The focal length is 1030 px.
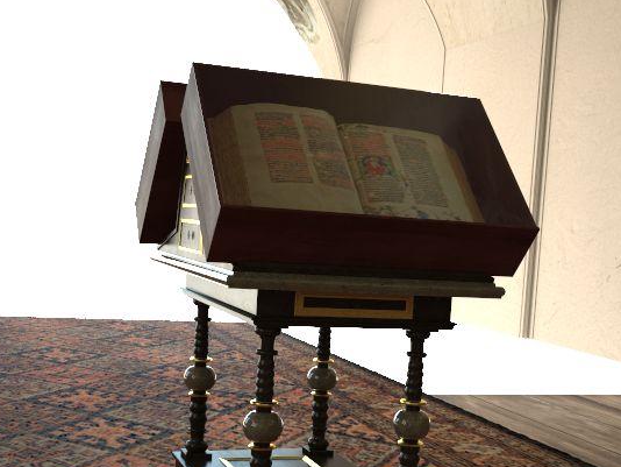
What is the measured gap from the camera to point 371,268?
3891mm

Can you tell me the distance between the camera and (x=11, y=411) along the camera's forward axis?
6831 millimetres

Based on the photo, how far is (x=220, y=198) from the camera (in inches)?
141

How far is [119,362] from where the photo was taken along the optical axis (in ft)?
30.3

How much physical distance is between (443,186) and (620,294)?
8334 millimetres

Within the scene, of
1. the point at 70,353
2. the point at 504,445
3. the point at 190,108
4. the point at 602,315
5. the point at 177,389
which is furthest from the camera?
the point at 602,315

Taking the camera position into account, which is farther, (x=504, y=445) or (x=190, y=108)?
(x=504, y=445)

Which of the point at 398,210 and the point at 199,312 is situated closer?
the point at 398,210

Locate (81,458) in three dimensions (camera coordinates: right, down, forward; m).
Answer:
(-1.24, 1.22, 5.67)

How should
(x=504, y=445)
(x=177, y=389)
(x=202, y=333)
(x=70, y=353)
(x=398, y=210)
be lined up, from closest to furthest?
(x=398, y=210)
(x=202, y=333)
(x=504, y=445)
(x=177, y=389)
(x=70, y=353)

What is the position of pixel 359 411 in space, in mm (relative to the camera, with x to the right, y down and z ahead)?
(357, 1298, 7461)

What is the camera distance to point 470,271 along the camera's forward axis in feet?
13.2

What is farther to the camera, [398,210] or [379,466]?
[379,466]

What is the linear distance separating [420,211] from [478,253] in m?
0.32

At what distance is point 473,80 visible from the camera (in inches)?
608

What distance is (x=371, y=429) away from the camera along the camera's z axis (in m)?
6.86

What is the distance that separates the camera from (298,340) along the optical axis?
38.3 feet

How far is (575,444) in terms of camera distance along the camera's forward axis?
6.81 m

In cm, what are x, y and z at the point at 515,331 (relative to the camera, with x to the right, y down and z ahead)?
(278, 131, 1375)

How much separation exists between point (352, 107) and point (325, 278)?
2.50ft

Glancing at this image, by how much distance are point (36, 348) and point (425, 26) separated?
9986 mm

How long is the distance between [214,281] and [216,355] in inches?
244

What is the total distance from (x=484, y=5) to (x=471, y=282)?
1163cm
